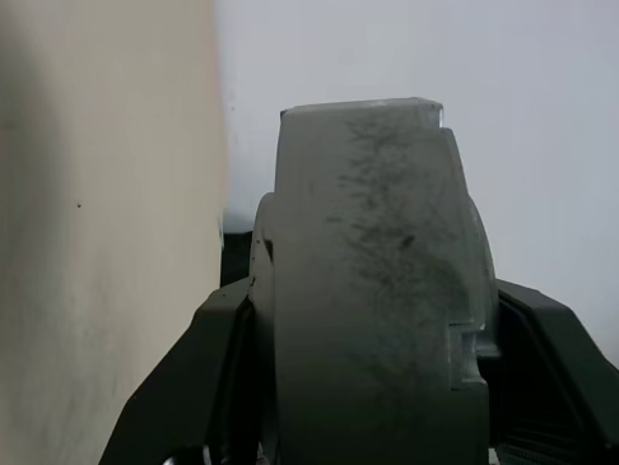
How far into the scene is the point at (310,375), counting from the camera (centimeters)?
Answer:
6.6 cm.
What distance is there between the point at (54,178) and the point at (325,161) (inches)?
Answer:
5.9 in.
